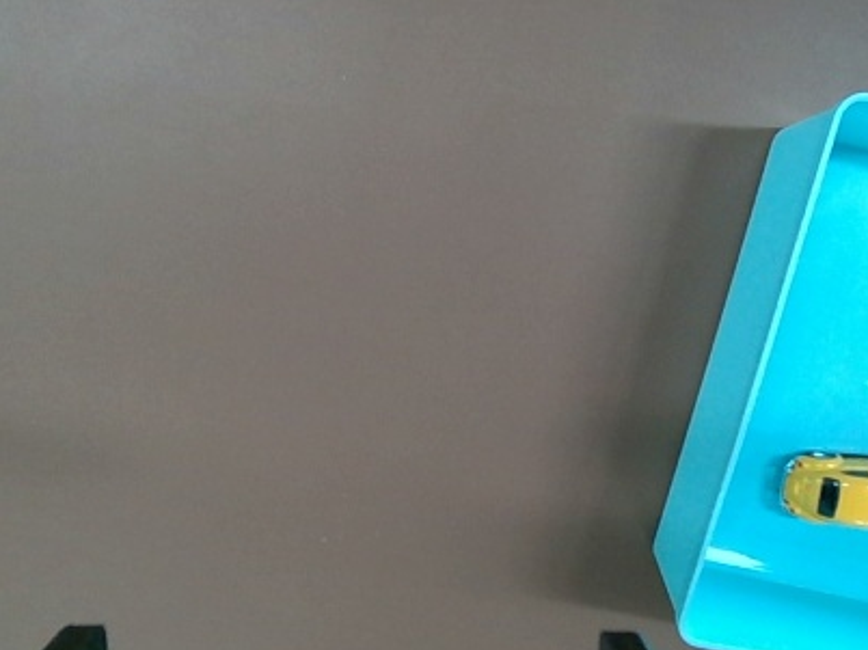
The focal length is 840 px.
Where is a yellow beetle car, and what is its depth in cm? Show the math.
Position in the image: (860, 491)
Opposite edges: (862, 527), (866, 456)
Size in pixels = sqrt((866 - 862)^2 + (527 - 456)^2) = 71 px
Real size: about 4.7 cm
Depth = focal length * real size / size in pixels = 840 * 4.7 / 71 = 55.6 cm
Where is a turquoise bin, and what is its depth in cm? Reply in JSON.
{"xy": [735, 387], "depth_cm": 47.4}
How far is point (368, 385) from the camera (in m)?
0.564
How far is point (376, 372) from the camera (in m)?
0.562
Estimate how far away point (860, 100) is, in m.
0.434
